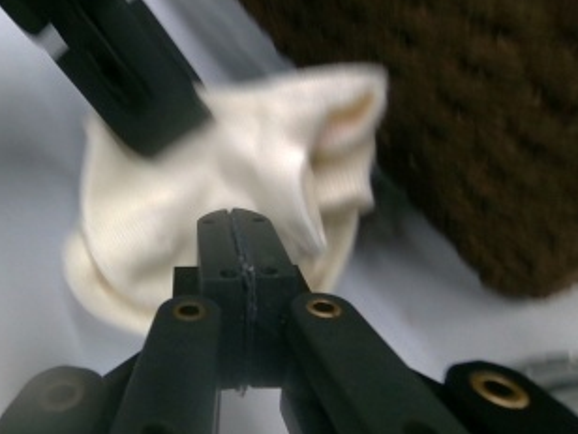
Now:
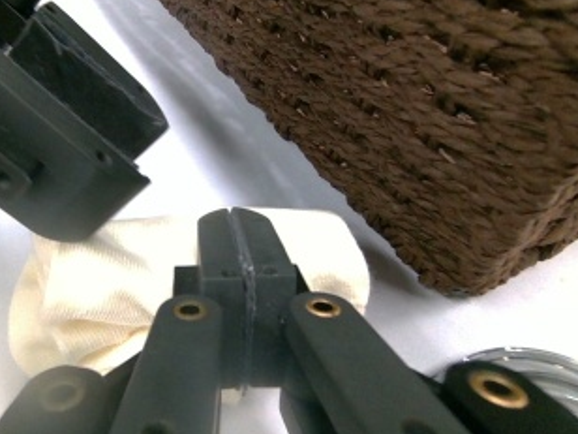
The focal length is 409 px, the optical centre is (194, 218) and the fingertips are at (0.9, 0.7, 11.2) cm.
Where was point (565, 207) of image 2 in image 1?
out of view
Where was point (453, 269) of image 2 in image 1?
[524, 271]
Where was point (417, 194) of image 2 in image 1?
[499, 193]
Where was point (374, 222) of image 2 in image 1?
[440, 218]
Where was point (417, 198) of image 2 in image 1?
[498, 197]
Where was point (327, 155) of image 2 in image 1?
[396, 145]
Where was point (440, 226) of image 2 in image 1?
[518, 228]
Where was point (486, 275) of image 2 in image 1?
[564, 278]
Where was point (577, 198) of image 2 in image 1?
out of view
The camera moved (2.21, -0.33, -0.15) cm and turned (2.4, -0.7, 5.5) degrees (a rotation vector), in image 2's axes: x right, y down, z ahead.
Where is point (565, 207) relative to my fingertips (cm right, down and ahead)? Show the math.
Match in image 1: out of view, so can't triangulate
Estimated depth ≈ 9.5 cm
Right of the camera = (x - centre x) · depth / focal length = (565 - 194) · 9.5 / 409 = 8.6 cm
Down from the camera = (y - centre y) · depth / focal length = (207 - 218) · 9.5 / 409 = -0.3 cm
From the fingertips = (right, down, depth) - fingertips = (8.6, -0.3, 9.5) - (0.9, 0.7, 11.2) = (7.7, -1.0, -1.7) cm
Would closing now pinch that exact spot? no
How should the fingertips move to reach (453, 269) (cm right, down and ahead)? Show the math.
Match in image 1: (524, 271)
Lens distortion: small
With the camera's turn undone = (524, 271) rotated by (-2.4, 0.7, -5.5) degrees = (538, 256)
Parallax in x = 538 - 453 = 85 px
Pixels from centre = 538 - 194 = 344 px
Depth = (focal length · move right - pixels from centre · move ahead) / parallax = (409 · 2.21 - 344 · (-0.15)) / 85 = (903.89 - (-51.6)) / 85 = 955.49 / 85 = 11.2 cm
Right of the camera = (x - centre x) · depth / focal length = (453 - 194) · 11.2 / 409 = 7.1 cm
Down from the camera = (y - centre y) · depth / focal length = (269 - 218) · 11.2 / 409 = 1.4 cm
From the fingertips = (right, down, depth) - fingertips = (7.1, 1.4, 11.2) - (0.9, 0.7, 11.2) = (6.2, 0.7, 0.0) cm
Would closing now pinch that exact spot? no
